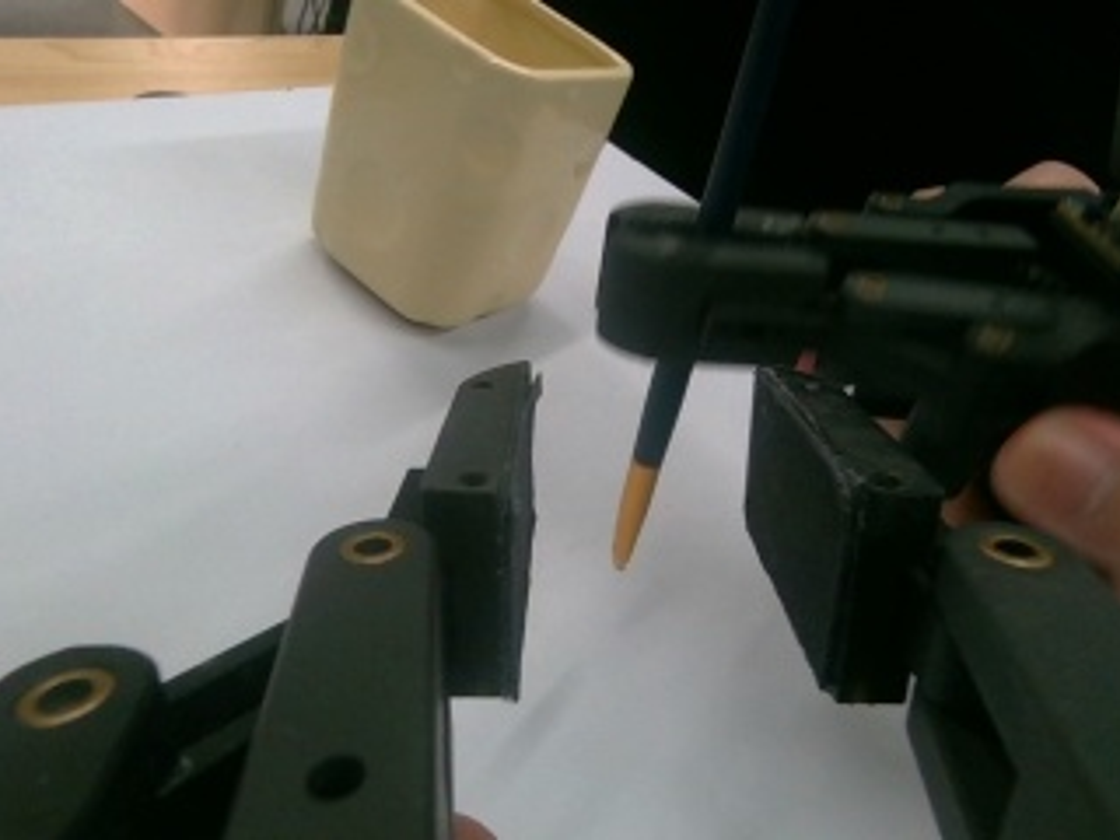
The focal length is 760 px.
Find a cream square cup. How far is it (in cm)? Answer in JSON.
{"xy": [477, 99], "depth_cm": 23.9}
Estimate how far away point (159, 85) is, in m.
0.40
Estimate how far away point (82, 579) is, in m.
0.19
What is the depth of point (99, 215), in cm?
28.2
